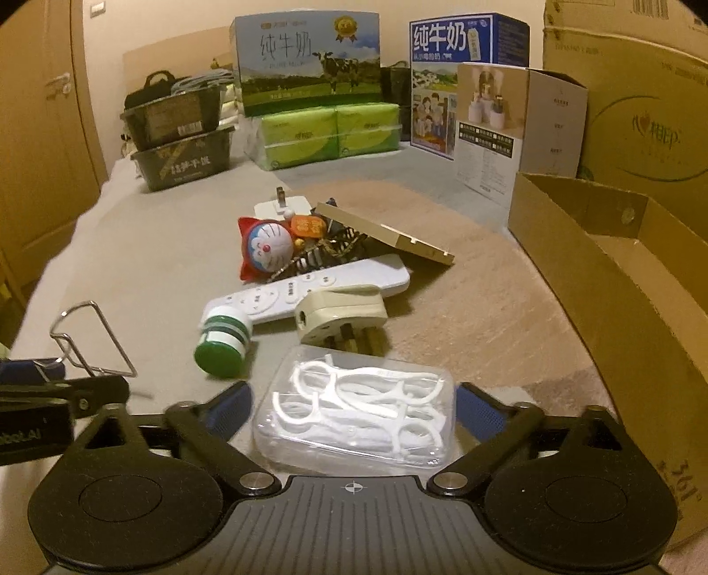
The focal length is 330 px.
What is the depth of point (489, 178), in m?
0.380
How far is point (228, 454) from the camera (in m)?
0.065
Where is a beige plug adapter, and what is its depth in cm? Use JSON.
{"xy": [341, 312], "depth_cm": 16.9}
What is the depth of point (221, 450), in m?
0.067
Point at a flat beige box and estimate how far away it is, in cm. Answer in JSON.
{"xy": [390, 237], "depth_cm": 20.9}
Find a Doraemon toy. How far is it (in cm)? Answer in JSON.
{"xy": [266, 248], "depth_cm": 24.1}
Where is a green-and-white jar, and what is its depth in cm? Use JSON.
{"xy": [224, 343], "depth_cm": 17.2}
